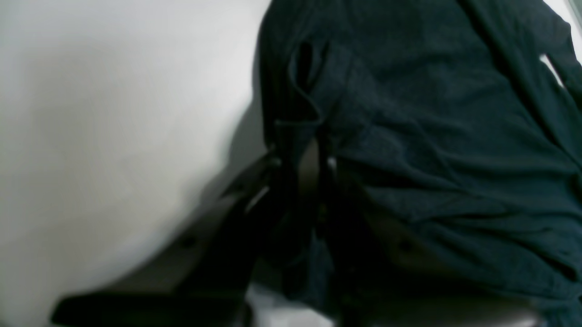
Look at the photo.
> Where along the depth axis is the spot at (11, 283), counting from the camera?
Around 7.7 cm.
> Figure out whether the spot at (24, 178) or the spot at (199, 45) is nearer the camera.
The spot at (24, 178).
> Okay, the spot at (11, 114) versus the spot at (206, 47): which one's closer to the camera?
The spot at (11, 114).
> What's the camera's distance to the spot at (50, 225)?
Around 8.3 cm.
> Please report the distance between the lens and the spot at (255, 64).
Around 11.8 cm.
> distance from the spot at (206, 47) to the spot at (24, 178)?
Around 8.1 cm.
